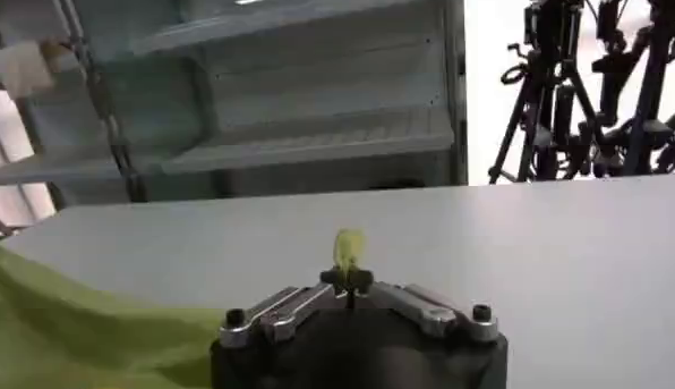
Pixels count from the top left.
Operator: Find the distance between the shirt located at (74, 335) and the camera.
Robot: 11.9 in.
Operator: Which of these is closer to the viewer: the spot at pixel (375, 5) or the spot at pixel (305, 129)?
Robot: Going with the spot at pixel (375, 5).
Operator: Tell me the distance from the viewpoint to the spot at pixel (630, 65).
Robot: About 36.1 in from the camera.
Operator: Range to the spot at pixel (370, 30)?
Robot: It's 48.7 in away.
